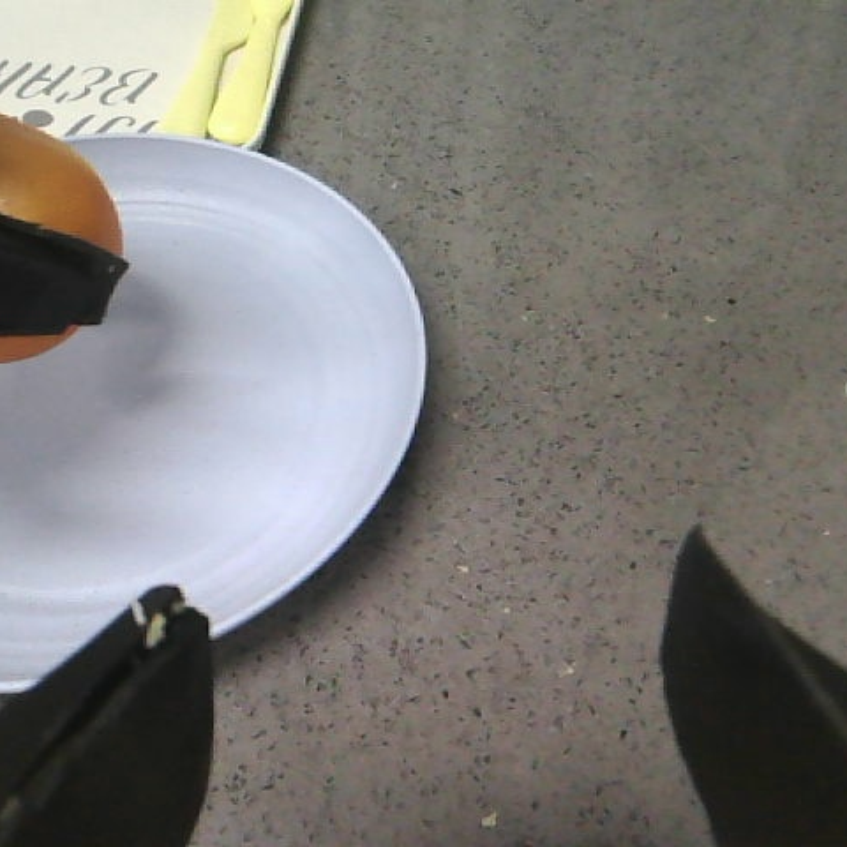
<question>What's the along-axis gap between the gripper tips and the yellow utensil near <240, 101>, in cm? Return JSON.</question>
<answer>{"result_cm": 32.5}</answer>
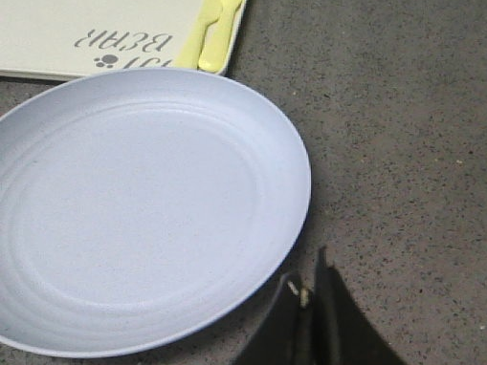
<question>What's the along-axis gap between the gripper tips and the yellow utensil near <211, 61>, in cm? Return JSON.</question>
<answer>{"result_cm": 32.0}</answer>
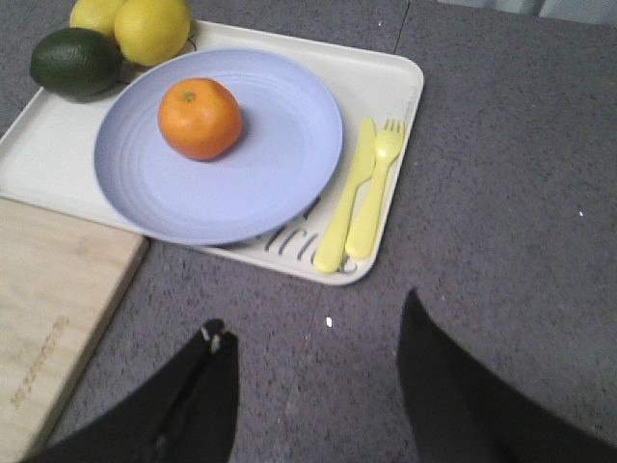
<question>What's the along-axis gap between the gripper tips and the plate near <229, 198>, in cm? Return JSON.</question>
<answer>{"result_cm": 30.8}</answer>
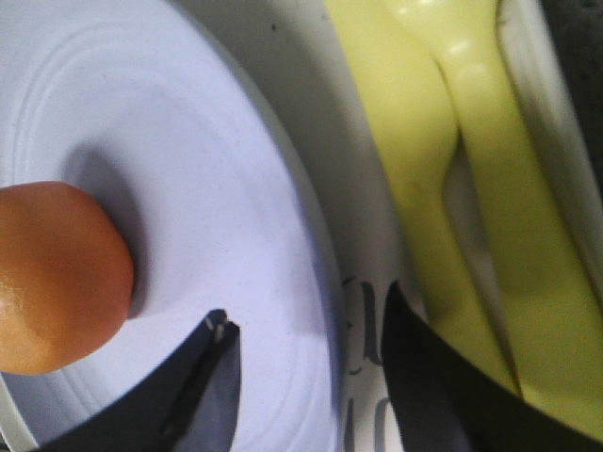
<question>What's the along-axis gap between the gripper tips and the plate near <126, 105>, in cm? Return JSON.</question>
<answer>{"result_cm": 7.2}</answer>
